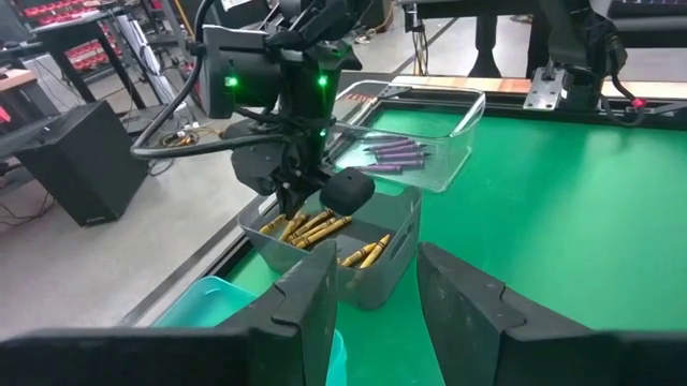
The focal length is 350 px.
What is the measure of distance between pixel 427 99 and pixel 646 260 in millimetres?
475

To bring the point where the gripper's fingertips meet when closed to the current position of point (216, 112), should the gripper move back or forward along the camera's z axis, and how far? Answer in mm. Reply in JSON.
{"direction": "forward", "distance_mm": 197}

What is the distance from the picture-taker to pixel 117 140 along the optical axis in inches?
92.09

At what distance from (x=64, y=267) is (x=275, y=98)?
7.475 ft

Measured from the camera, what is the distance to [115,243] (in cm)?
202.8

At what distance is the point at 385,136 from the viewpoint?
65.3 centimetres

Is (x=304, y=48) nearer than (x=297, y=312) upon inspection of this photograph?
No

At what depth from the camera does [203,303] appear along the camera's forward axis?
1.241 feet

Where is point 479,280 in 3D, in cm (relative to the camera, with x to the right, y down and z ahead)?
(3.0, 1.9, 7.8)

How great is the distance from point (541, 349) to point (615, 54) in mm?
642

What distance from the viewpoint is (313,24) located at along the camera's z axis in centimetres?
29.2

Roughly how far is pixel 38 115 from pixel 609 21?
3.131 metres

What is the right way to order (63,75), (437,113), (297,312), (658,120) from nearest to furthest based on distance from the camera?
(297,312), (658,120), (437,113), (63,75)

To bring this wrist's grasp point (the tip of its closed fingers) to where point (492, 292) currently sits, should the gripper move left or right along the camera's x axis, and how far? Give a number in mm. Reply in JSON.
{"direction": "right", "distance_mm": 20}

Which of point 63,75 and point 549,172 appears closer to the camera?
point 549,172

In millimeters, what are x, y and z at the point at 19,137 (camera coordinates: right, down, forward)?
(-1921, -344, 2025)

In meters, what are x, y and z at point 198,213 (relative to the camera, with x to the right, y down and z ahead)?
(-0.903, 0.108, 2.107)

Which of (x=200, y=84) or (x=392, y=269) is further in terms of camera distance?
(x=392, y=269)

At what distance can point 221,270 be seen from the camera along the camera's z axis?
45.7cm

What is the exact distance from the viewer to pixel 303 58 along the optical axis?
1.042 ft

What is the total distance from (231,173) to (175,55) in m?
2.233

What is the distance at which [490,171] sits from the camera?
20.91 inches

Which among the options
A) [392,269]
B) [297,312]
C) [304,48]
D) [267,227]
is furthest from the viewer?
[267,227]

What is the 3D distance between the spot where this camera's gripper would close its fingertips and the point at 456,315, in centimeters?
3.7

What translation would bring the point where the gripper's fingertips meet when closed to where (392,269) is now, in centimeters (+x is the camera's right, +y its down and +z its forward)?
(3.9, 5.9, 26.1)

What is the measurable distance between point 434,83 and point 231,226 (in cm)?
149.3

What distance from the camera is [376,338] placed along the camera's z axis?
1.166ft
